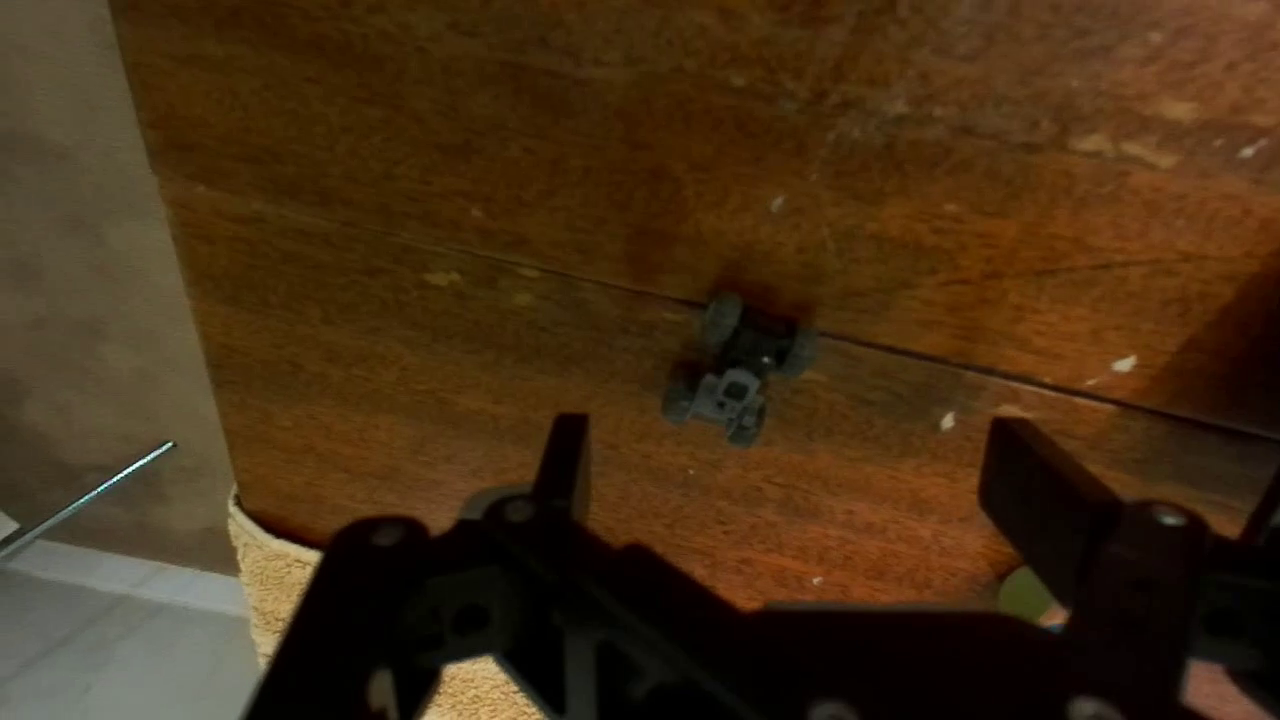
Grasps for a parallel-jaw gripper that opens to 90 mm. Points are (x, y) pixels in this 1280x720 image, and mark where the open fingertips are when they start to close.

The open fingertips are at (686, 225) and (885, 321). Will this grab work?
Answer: No

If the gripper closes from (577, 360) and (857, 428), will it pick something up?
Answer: Yes

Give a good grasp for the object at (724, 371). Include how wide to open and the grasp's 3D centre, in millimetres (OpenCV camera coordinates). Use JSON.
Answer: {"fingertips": [[629, 333], [833, 412]], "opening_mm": 55, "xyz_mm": [21, 2, 180]}

